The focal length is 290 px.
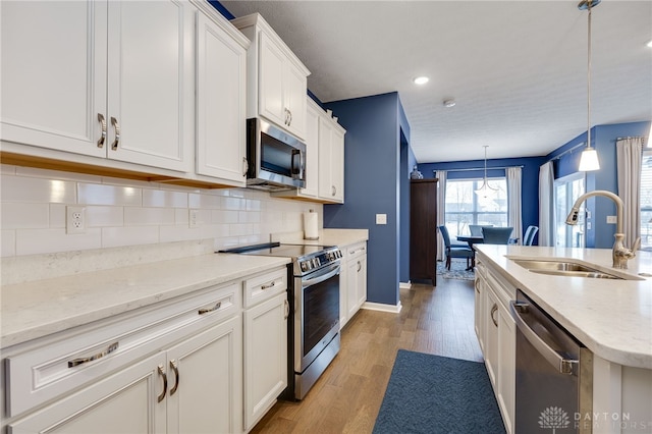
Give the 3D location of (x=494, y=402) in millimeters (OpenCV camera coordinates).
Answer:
(1032, 1138, 1763)

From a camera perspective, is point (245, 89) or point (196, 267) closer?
point (196, 267)

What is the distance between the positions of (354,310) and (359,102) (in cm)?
248

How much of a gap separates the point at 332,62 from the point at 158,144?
2029 mm

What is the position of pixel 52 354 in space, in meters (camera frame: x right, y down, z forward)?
(-0.67, 0.34, 0.71)

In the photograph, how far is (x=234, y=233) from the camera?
2.17 meters

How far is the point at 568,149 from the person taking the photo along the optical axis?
5480mm

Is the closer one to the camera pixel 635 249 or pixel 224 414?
pixel 224 414

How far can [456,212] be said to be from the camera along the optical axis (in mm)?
7742

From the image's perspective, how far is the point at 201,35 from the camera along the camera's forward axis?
1.51 metres

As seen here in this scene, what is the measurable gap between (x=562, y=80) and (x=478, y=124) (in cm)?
150

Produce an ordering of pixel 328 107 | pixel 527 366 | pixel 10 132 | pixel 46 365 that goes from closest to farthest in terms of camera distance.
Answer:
pixel 46 365 < pixel 10 132 < pixel 527 366 < pixel 328 107

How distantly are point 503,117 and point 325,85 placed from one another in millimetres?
2835

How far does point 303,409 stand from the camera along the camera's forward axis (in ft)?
5.62

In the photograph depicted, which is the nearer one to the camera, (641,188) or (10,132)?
(10,132)

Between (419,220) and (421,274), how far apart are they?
0.92m

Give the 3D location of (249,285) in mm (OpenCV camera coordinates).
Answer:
(-378, 338, 1415)

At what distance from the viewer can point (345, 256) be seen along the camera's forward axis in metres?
2.84

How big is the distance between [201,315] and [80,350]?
16.3 inches

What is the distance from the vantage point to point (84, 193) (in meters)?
1.26

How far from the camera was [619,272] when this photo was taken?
54.4 inches

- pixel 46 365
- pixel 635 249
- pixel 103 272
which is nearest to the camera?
pixel 46 365

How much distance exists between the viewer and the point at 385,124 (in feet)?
11.3
